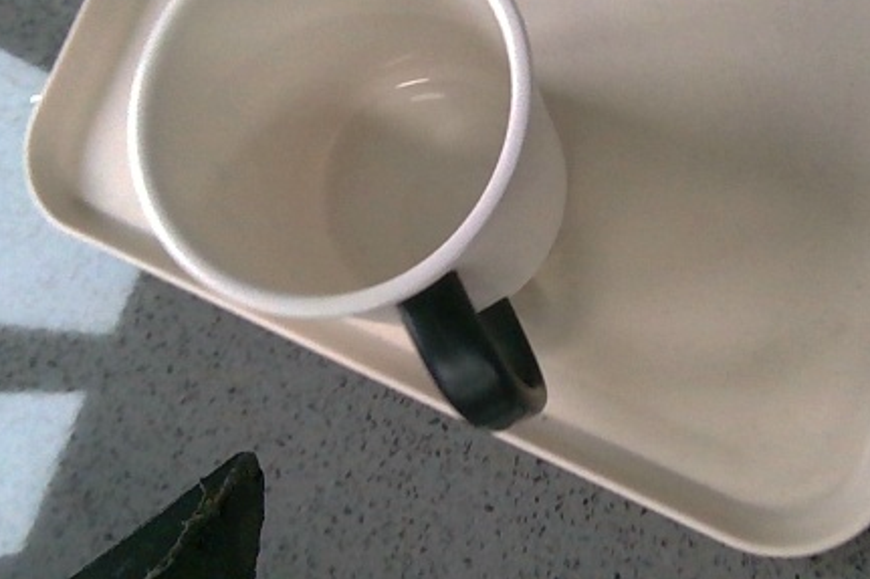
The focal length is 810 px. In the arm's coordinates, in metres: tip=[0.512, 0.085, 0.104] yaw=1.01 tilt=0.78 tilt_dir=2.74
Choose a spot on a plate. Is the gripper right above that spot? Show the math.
Plate: at (854, 210)
Where the gripper would land: (624, 490)
Offset right in the picture: about 0.069 m
Offset up in the picture: about 0.082 m
Picture right, in the arm's axes = (cos(yaw), sin(yaw)) = (cos(1.01), sin(1.01)) = (0.532, 0.847)
Picture up, in the arm's axes = (-sin(yaw), cos(yaw)) = (-0.847, 0.532)
Move = offset right * picture right + offset up * picture up = 0.069 * (0.532, 0.847) + 0.082 * (-0.847, 0.532) = (-0.033, 0.102) m
New position = tip + move = (0.512, 0.085) + (-0.033, 0.102) = (0.479, 0.187) m
Distance to move = sqrt((-0.033)^2 + 0.102^2) = 0.107 m
Lined up (within 0.02 m)? 0.107 >= 0.02, so no
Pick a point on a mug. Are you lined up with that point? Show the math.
Mug: at (340, 111)
Where the gripper would land: (624, 490)
Offset right in the picture: about -0.088 m
Offset up in the picture: about 0.116 m
Picture right, in the arm's axes = (cos(yaw), sin(yaw)) = (cos(1.01), sin(1.01)) = (0.532, 0.847)
Picture up, in the arm's axes = (-sin(yaw), cos(yaw)) = (-0.847, 0.532)
Move = offset right * picture right + offset up * picture up = -0.088 * (0.532, 0.847) + 0.116 * (-0.847, 0.532) = (-0.145, -0.013) m
New position = tip + move = (0.512, 0.085) + (-0.145, -0.013) = (0.367, 0.072) m
Distance to move = sqrt((-0.145)^2 + (-0.013)^2) = 0.146 m
Lined up (within 0.02 m)? 0.146 >= 0.02, so no
